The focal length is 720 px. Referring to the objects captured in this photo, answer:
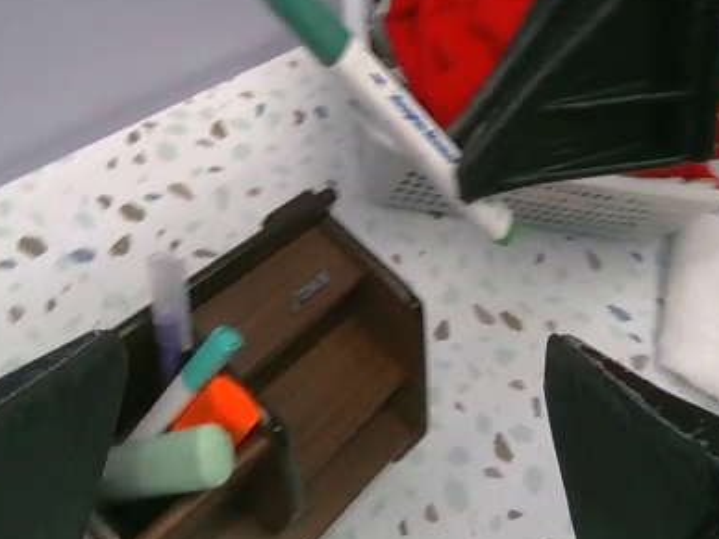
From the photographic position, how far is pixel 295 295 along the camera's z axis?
355 millimetres

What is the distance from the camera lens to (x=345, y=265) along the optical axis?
37.7cm

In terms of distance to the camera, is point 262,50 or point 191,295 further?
point 262,50

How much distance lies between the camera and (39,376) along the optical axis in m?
0.12

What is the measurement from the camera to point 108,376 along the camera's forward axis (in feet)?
0.46

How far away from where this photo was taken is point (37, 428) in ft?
0.36

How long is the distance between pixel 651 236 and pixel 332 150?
29.8 cm

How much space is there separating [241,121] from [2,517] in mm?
523

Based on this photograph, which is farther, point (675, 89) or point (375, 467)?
point (375, 467)

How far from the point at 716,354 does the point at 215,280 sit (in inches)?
16.25

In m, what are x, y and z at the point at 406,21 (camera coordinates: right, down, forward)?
(0.034, -0.178, 0.509)

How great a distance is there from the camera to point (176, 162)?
553 mm

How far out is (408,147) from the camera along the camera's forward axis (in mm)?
214

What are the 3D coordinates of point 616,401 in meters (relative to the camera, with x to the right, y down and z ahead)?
(0.038, 0.019, 0.107)

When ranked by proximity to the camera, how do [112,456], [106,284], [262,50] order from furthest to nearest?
[262,50] > [106,284] > [112,456]

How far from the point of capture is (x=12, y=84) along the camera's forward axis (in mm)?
462

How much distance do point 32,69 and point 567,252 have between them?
0.43m

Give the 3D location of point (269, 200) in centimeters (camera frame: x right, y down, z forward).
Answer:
(-6.9, -5.3, 55.7)

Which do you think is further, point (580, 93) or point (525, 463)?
point (525, 463)

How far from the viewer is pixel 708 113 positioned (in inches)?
8.82

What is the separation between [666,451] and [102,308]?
42.8 cm

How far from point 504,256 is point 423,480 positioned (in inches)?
8.23

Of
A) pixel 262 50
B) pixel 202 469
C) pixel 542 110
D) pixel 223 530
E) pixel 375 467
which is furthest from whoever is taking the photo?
pixel 262 50
